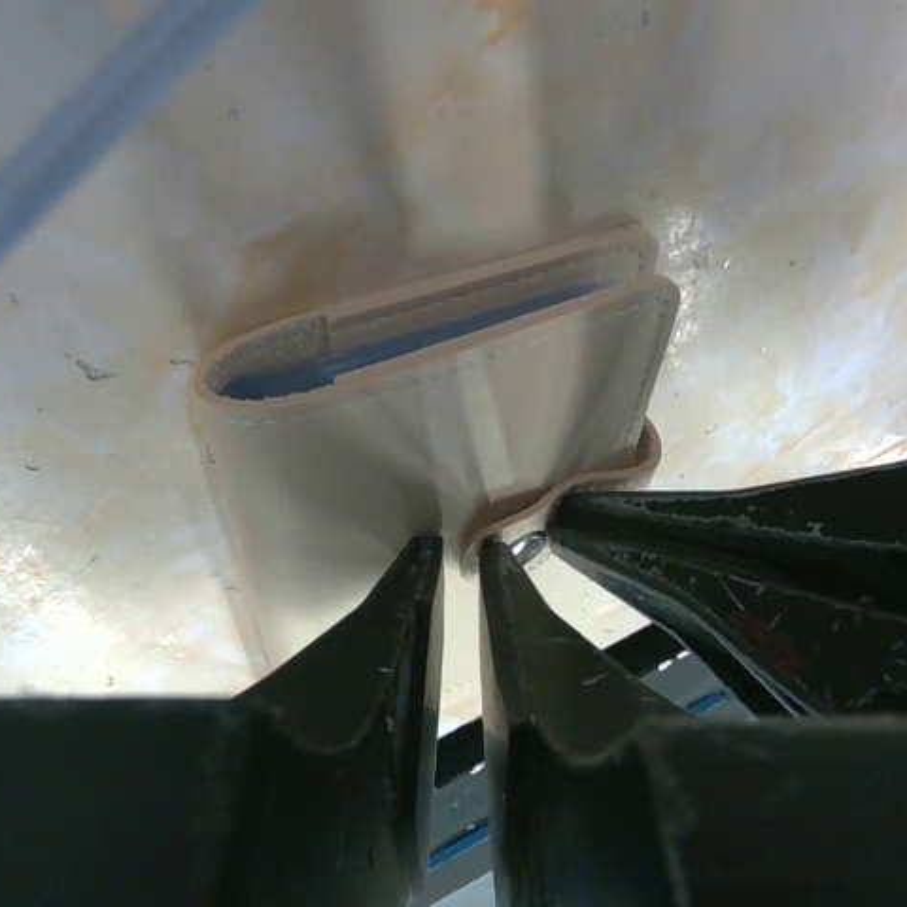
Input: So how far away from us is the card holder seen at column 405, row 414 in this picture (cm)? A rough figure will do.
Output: 12
